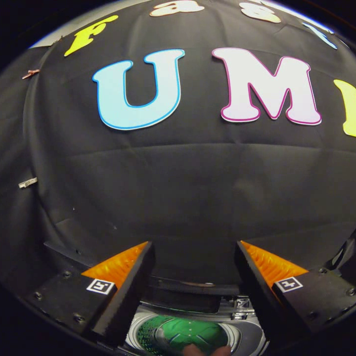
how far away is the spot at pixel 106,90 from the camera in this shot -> It's about 44.9cm away.
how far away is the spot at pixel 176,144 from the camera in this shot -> It's about 47.9cm away.
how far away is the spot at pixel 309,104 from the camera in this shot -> It's about 34.6cm away.
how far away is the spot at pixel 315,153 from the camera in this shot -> It's about 39.6cm away.
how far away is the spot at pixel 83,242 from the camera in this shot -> It's about 73.5cm away.
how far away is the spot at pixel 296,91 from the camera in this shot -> It's about 34.3cm away.
